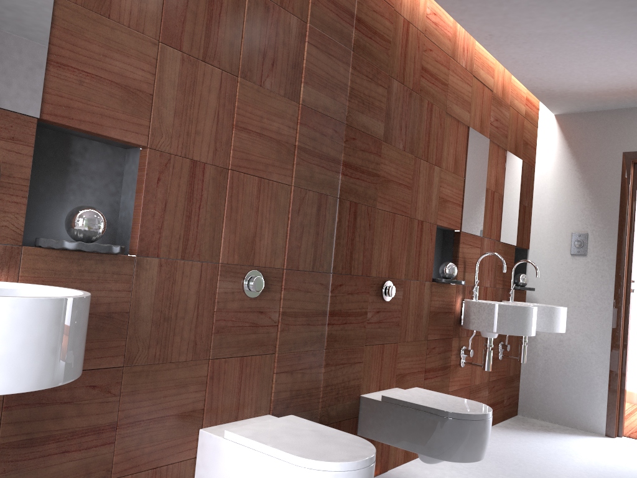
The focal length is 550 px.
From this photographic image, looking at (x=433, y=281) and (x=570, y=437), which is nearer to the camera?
(x=570, y=437)

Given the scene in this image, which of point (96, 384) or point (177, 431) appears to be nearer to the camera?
point (96, 384)

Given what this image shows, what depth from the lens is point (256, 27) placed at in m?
1.93

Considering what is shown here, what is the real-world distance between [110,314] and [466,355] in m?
1.17

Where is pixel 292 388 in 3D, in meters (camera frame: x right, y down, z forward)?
(-0.10, 0.58, 2.14)

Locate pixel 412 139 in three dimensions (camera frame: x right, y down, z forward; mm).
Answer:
(362, -386, 2134)

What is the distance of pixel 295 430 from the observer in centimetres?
179

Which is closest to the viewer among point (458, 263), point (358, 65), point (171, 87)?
point (171, 87)

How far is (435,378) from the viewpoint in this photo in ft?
6.47

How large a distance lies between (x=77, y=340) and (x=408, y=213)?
135 cm

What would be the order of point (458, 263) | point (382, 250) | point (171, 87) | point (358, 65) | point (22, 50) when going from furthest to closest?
1. point (358, 65)
2. point (382, 250)
3. point (458, 263)
4. point (171, 87)
5. point (22, 50)

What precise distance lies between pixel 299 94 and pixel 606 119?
106cm

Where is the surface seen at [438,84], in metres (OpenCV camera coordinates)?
(0.46, -0.58, 2.09)

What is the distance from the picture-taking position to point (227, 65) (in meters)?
1.84

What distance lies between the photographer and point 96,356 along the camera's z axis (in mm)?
1511

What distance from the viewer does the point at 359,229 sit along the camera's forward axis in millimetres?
2248

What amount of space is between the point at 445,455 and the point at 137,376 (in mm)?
1078

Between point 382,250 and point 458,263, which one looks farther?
point 382,250

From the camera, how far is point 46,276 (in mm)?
1397

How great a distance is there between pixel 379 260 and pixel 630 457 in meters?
1.03

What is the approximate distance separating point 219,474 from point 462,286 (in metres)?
1.02

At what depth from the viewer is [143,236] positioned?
1.61 m

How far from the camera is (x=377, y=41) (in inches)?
90.0
